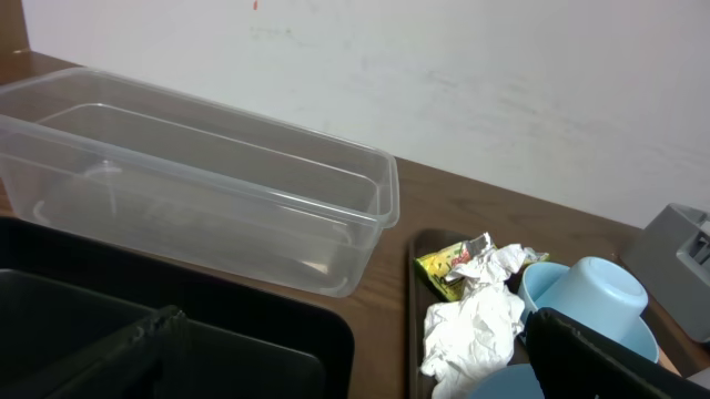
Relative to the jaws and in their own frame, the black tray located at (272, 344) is 2in left, 5in down and 5in forward.
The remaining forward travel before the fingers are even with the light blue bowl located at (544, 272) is 8in.
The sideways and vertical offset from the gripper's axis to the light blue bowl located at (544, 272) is 7in right and 6in down.
